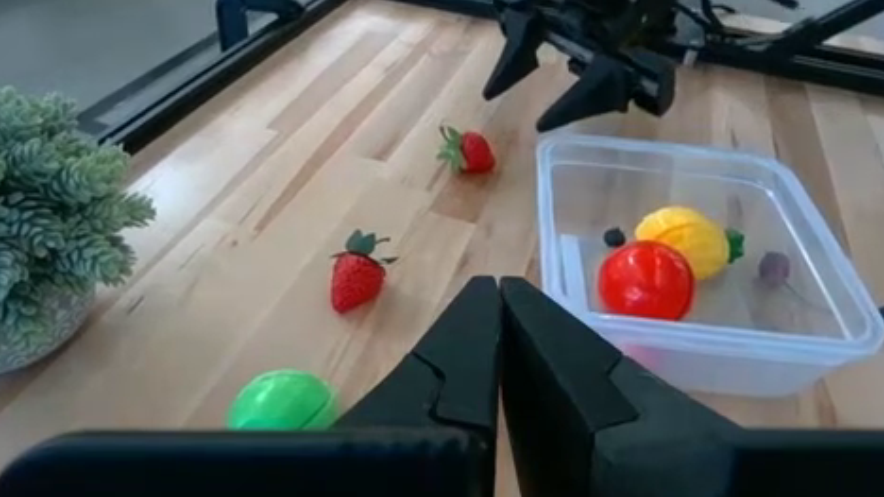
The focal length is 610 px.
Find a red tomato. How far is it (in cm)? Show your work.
Pixel: (646, 280)
Opposite edges: (599, 275), (693, 284)
Apparent span = √((693 - 599)² + (284 - 275)²) = 94 px
Real span ≈ 5.3 cm
Depth = focal length · real span / apparent span = 610 · 5.3 / 94 = 34.4 cm
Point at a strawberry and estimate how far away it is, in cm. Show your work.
Pixel: (357, 280)
Opposite edges: (338, 311), (375, 237)
Apparent span = √((375 - 338)² + (311 - 237)²) = 83 px
Real span ≈ 5.3 cm
Depth = focal length · real span / apparent span = 610 · 5.3 / 83 = 39.0 cm
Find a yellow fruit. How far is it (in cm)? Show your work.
Pixel: (677, 225)
Opposite edges: (653, 213), (727, 262)
Apparent span = √((727 - 653)² + (262 - 213)²) = 89 px
Real span ≈ 5.5 cm
Depth = focal length · real span / apparent span = 610 · 5.5 / 89 = 37.7 cm
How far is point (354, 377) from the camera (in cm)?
33.5
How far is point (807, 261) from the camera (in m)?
0.352
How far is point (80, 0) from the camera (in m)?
2.872
